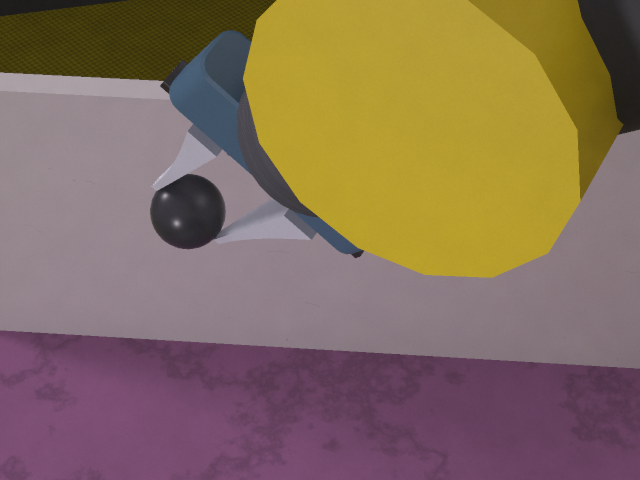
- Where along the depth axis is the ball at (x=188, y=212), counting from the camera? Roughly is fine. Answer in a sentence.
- The depth is 0.59 m.
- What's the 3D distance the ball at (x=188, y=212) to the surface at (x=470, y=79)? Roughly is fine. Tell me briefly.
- Roughly 0.31 m.
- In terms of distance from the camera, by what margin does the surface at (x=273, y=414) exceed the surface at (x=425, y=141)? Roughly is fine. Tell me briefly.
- Around 0.60 m deeper.
